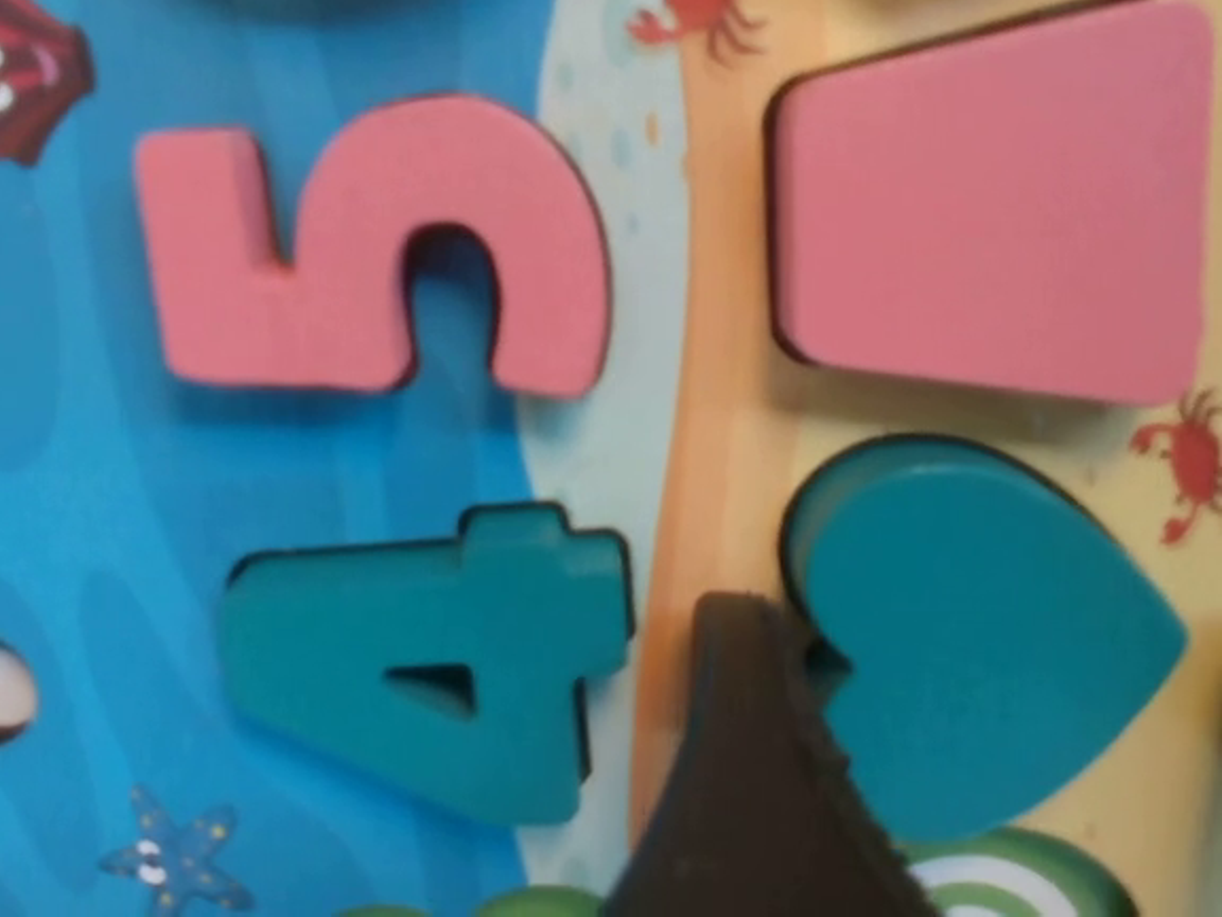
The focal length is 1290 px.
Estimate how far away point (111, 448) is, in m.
0.118
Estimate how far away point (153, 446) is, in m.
0.118
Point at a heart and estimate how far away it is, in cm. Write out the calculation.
Position in the image: (1010, 623)
Edges: (830, 461), (1075, 776)
Apparent span = sqrt((1075 - 830)**2 + (776 - 461)**2) = 399 px
Physical span ~ 3.7 cm
Distance from the camera = focal length * physical span / apparent span = 1290 * 3.7 / 399 = 12.0 cm
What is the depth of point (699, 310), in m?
0.114
